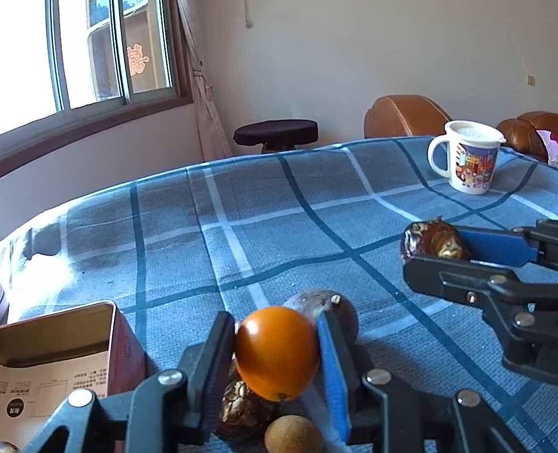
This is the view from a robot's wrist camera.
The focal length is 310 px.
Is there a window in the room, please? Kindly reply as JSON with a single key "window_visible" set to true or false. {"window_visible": true}
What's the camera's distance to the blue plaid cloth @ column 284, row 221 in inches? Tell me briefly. Maybe 14.0 in.
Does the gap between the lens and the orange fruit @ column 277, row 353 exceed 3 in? yes
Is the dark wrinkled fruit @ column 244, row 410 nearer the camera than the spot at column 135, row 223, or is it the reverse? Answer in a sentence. Pretty sure it's the dark wrinkled fruit @ column 244, row 410.
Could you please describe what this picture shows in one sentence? A gripper's dark jaws are around an orange round fruit above a table with a blue plaid cloth, with other round items, a box and a white mug nearby, and a second gripper holding a dark wrinkled item at the right.
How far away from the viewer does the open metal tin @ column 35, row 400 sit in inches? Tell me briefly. 5.6 in.
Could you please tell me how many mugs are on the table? One mug
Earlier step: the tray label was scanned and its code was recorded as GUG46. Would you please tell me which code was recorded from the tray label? GUG46
